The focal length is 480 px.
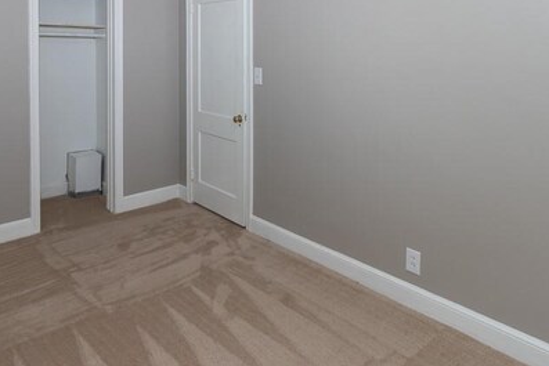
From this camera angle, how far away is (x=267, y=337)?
2.54 m

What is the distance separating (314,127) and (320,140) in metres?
0.10

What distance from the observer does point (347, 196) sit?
3.13 meters

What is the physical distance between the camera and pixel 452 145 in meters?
2.50

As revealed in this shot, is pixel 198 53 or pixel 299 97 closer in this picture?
pixel 299 97

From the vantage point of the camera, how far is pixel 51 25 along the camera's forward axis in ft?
13.8

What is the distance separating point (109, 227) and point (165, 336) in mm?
1751

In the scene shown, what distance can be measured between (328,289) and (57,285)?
168 cm

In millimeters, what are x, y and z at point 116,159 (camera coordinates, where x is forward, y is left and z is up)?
(4308, 1391, 213)

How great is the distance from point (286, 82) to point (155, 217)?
173cm

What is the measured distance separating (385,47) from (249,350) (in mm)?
1799

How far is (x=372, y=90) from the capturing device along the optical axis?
2.85 metres

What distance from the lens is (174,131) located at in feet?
15.3

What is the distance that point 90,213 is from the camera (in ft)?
14.3

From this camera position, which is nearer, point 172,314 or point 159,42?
point 172,314

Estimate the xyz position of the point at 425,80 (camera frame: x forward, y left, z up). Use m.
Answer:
(2.57, -0.82, 0.55)

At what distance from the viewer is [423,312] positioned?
2758 millimetres

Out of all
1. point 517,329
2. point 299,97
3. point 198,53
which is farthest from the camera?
point 198,53

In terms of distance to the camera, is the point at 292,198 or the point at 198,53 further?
the point at 198,53

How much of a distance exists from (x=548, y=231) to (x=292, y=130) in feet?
5.86

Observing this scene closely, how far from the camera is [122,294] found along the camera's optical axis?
2.96m

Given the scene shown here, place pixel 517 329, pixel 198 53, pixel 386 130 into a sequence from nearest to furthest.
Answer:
pixel 517 329, pixel 386 130, pixel 198 53

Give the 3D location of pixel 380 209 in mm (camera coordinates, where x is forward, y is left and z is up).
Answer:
(2935, -647, -156)
